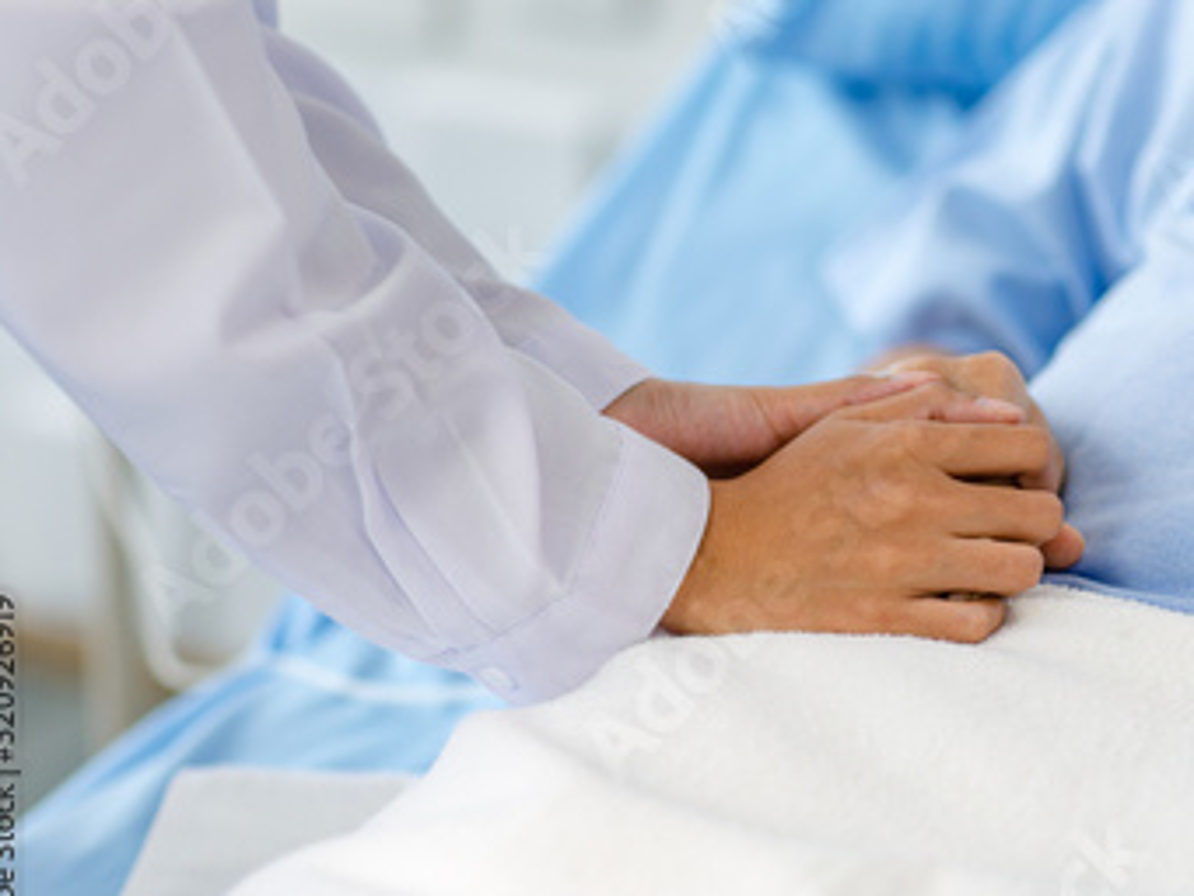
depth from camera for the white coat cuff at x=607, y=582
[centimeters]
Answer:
97 cm
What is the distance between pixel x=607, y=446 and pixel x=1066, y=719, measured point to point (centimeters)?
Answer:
19 cm
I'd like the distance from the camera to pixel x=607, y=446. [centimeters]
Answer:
98 cm
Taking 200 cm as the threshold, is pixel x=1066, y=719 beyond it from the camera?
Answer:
no
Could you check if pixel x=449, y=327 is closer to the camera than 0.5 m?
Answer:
no
